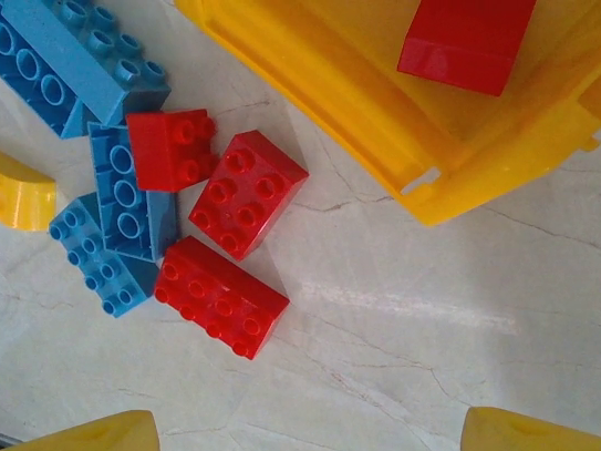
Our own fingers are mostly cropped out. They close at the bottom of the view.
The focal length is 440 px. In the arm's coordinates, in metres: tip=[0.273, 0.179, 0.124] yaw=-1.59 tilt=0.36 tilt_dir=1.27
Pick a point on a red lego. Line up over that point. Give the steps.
Red lego: pixel (467, 38)
Going straight down, the gripper lands at: (393, 259)
Offset right in the picture ≈ 0.022 m
Offset up in the picture ≈ 0.082 m
Picture right, in the arm's axes = (cos(yaw), sin(yaw)) = (cos(-1.59), sin(-1.59)) = (-0.019, -1.000)
Picture up, in the arm's axes = (-sin(yaw), cos(yaw)) = (1.000, -0.019)
Move = offset right × picture right + offset up × picture up = 0.022 × (-0.019, -1.000) + 0.082 × (1.000, -0.019) = (0.082, -0.024) m
Goal = tip + move = (0.273, 0.179) + (0.082, -0.024) = (0.355, 0.155) m
Length of the move = √(0.082² + (-0.024)²) = 0.085 m
Already lined up (within 0.02 m)? 0.085 ≥ 0.02, so no
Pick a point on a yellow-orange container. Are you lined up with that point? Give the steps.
Yellow-orange container: pixel (340, 100)
Going straight down, the gripper lands at: (393, 259)
Offset right in the picture ≈ -0.012 m
Offset up in the picture ≈ 0.066 m
Picture right, in the arm's axes = (cos(yaw), sin(yaw)) = (cos(-1.59), sin(-1.59)) = (-0.019, -1.000)
Picture up, in the arm's axes = (-sin(yaw), cos(yaw)) = (1.000, -0.019)
Move = offset right × picture right + offset up × picture up = -0.012 × (-0.019, -1.000) + 0.066 × (1.000, -0.019) = (0.066, 0.011) m
Goal = tip + move = (0.273, 0.179) + (0.066, 0.011) = (0.339, 0.190) m
Length of the move = √(0.066² + 0.011²) = 0.067 m
Lined up (within 0.02 m)? 0.067 ≥ 0.02, so no
